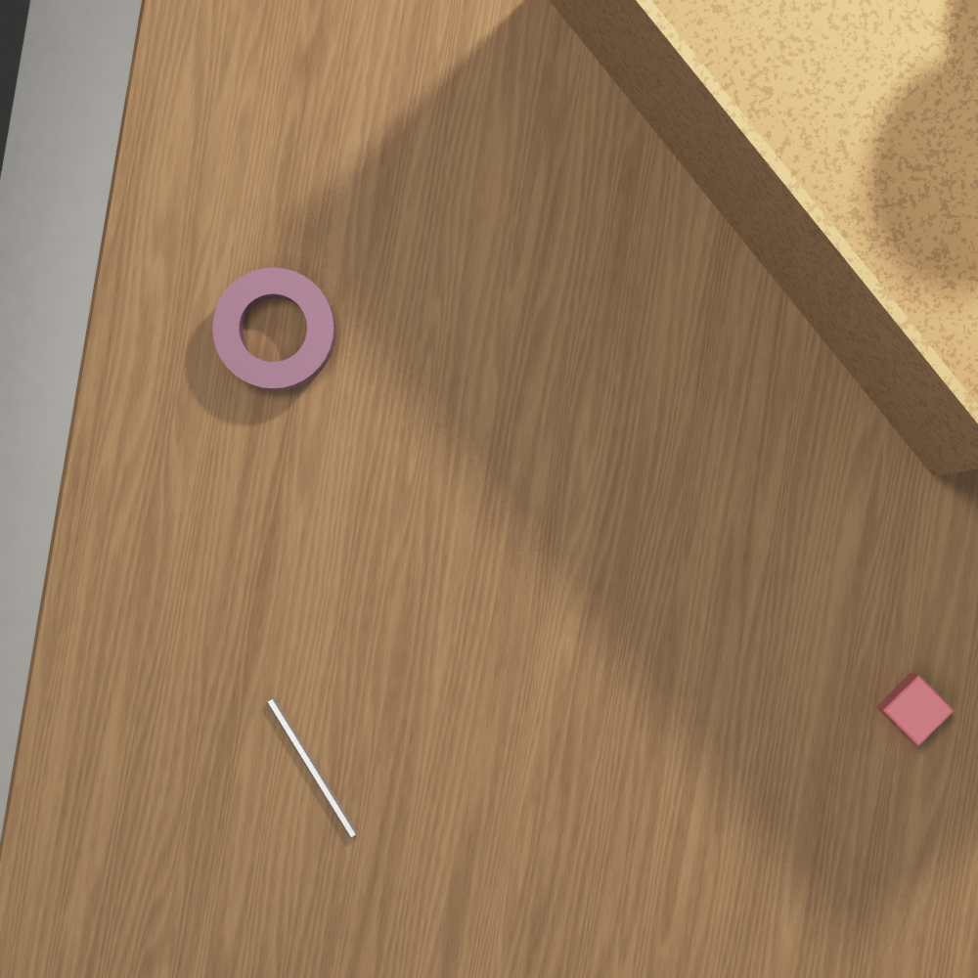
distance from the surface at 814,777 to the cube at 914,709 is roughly 6.0 centimeters
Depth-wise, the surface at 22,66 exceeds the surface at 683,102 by 104.3 centimeters.
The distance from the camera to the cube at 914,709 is 112.1 centimeters.
